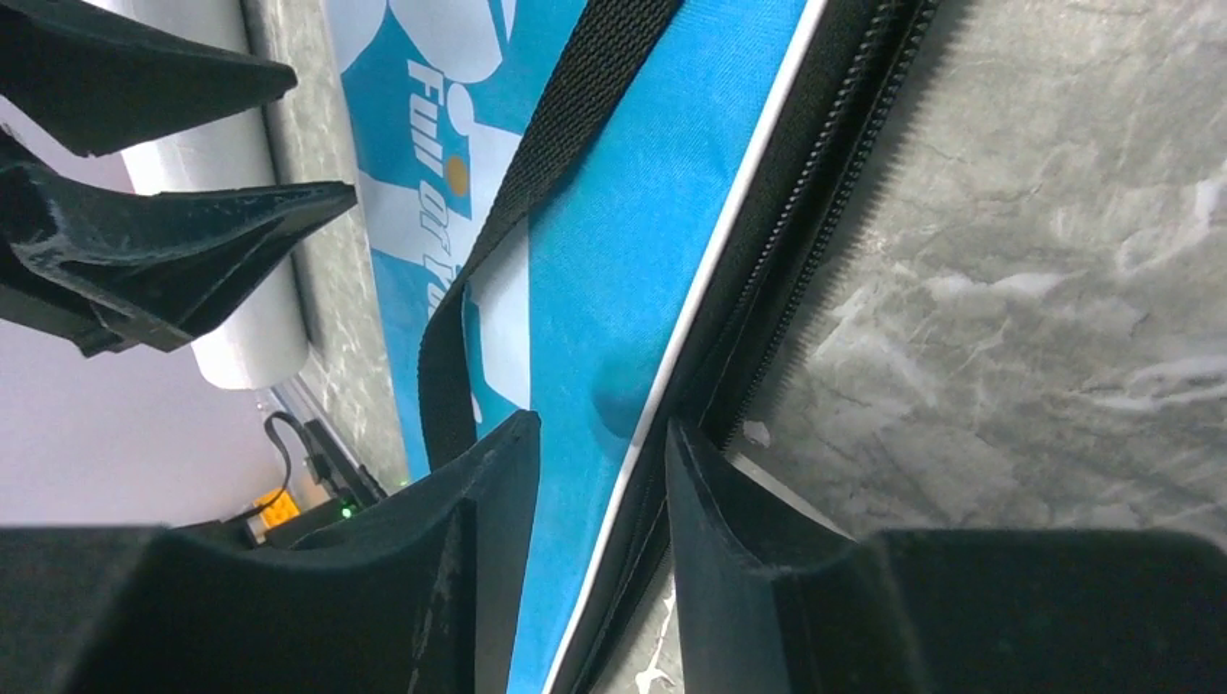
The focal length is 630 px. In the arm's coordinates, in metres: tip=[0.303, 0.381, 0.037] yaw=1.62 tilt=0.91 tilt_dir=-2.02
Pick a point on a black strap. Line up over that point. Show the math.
Black strap: pixel (620, 28)
Where the gripper would land: (632, 407)
Offset right in the image ≈ -0.004 m
Offset up in the image ≈ 0.084 m
Image right, in the arm's axes = (cos(yaw), sin(yaw)) = (cos(1.62), sin(1.62)) = (-0.049, 0.999)
Image up, in the arm's axes = (-sin(yaw), cos(yaw)) = (-0.999, -0.049)
Move = offset right * image right + offset up * image up = -0.004 * (-0.049, 0.999) + 0.084 * (-0.999, -0.049) = (-0.084, -0.008) m
New position = tip + move = (0.303, 0.381) + (-0.084, -0.008) = (0.219, 0.373) m
Length of the move = sqrt((-0.084)^2 + (-0.008)^2) = 0.084 m
Lined up already (within 0.02 m)? 0.084 >= 0.02, so no
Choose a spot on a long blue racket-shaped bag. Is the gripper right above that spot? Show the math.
Long blue racket-shaped bag: pixel (615, 145)
Where the gripper would land: (632, 407)
Offset right in the image ≈ -0.007 m
Offset up in the image ≈ 0.061 m
Image right, in the arm's axes = (cos(yaw), sin(yaw)) = (cos(1.62), sin(1.62)) = (-0.049, 0.999)
Image up, in the arm's axes = (-sin(yaw), cos(yaw)) = (-0.999, -0.049)
Move = offset right * image right + offset up * image up = -0.007 * (-0.049, 0.999) + 0.061 * (-0.999, -0.049) = (-0.061, -0.010) m
New position = tip + move = (0.303, 0.381) + (-0.061, -0.010) = (0.242, 0.371) m
Length of the move = sqrt((-0.061)^2 + (-0.010)^2) = 0.062 m
Lined up (within 0.02 m)? 0.062 >= 0.02, so no
